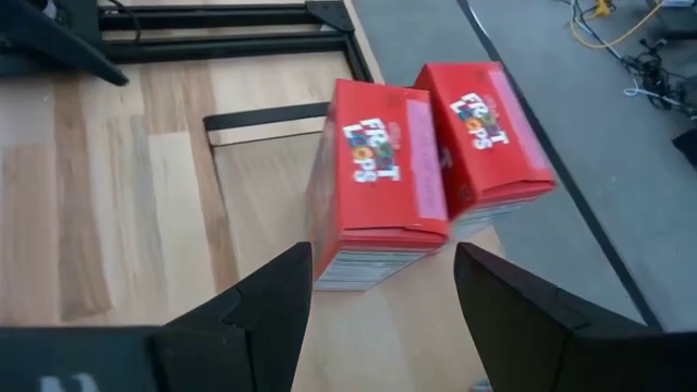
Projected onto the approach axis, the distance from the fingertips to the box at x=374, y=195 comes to 1 inch.
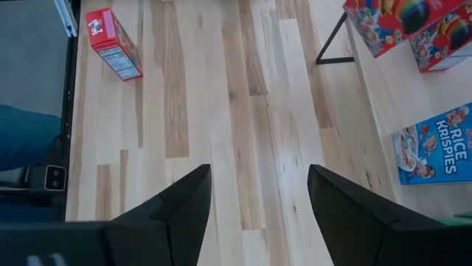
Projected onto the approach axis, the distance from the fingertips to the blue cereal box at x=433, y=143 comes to 6 inches.
